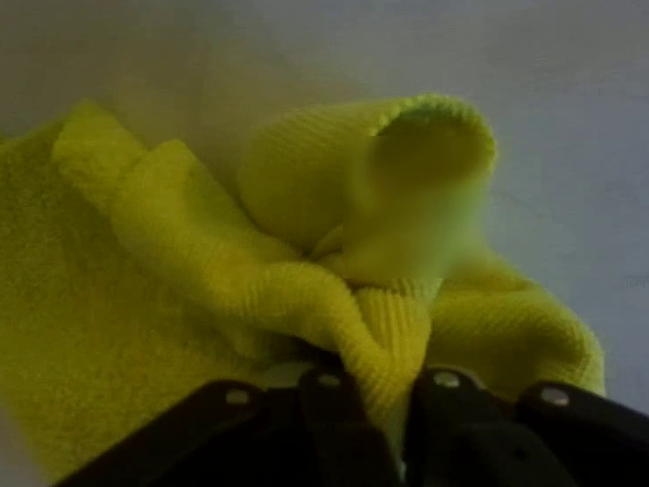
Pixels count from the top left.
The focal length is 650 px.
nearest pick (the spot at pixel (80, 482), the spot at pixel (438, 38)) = the spot at pixel (80, 482)
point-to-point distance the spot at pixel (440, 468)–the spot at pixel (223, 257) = 0.07 metres
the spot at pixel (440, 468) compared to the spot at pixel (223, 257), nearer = the spot at pixel (440, 468)
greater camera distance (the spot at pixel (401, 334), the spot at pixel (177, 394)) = the spot at pixel (177, 394)
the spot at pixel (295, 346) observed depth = 0.16 metres
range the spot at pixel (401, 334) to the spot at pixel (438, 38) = 0.08 metres
